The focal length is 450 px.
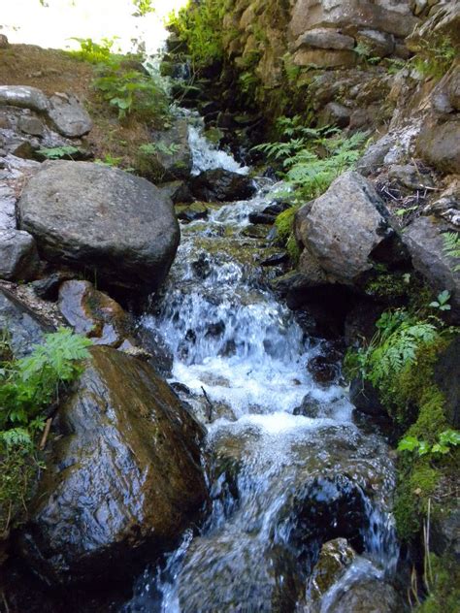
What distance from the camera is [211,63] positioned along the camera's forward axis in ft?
42.8

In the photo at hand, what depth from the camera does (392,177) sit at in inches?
194

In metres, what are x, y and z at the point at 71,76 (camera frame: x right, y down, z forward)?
(-3.56, -5.18, 10.08)

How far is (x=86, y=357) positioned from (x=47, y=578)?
153 centimetres

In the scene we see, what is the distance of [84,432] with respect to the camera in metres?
3.39

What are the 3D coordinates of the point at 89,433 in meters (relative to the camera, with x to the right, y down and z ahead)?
(-1.06, 0.96, 3.39)

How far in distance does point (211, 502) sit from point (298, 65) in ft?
29.9

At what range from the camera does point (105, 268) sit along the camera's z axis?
17.9 ft

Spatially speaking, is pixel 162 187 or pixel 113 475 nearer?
pixel 113 475

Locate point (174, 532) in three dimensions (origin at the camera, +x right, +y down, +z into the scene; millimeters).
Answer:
(-409, 1655, 3291)

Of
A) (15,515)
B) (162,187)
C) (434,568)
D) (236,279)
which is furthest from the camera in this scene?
(162,187)

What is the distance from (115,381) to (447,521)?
8.53 feet

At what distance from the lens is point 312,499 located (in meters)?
3.50

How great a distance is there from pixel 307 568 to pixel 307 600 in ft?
0.93

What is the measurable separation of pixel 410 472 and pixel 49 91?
963 centimetres

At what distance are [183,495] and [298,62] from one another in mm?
9246

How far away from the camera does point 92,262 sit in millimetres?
5352

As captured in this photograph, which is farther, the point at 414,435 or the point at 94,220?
the point at 94,220

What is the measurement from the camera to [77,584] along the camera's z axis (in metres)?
2.98

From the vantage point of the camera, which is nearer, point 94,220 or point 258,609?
point 258,609

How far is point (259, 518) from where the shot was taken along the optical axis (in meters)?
3.55

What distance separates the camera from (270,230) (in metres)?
7.47

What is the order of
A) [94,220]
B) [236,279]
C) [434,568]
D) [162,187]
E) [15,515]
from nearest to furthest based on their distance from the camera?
[434,568]
[15,515]
[94,220]
[236,279]
[162,187]
